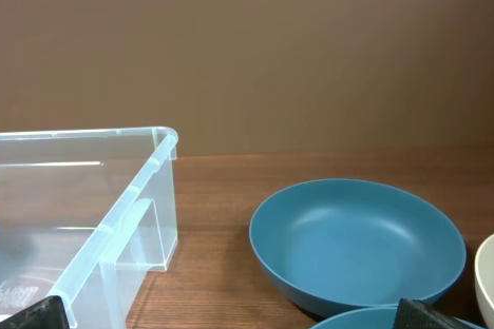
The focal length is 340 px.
Which side of the frame, right or left, is free of the blue bowl @ [359, 247]?
Options: right | left
left
Would you be wrong to say the blue bowl @ [359, 247] is in neither the centre nor the right of the picture?
Options: yes | no
yes
When the container @ [75, 185] is dragged toward the photo's centre, which side of it trails, right or left?
Options: left | right
left
